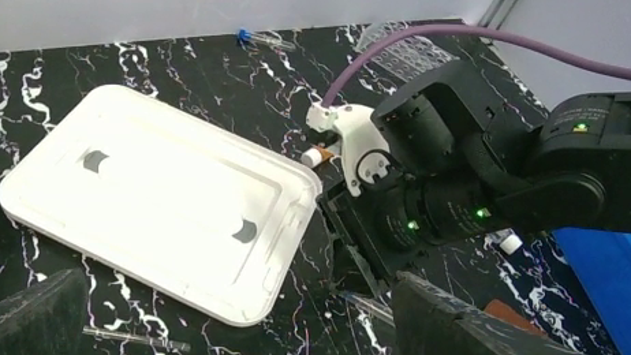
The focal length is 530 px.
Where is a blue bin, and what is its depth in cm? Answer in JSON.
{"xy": [627, 272], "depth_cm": 55.1}
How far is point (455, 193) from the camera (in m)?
0.37
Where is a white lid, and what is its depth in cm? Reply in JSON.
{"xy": [195, 210], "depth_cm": 56.5}
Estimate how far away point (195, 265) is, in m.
0.53
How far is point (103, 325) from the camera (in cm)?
47.7
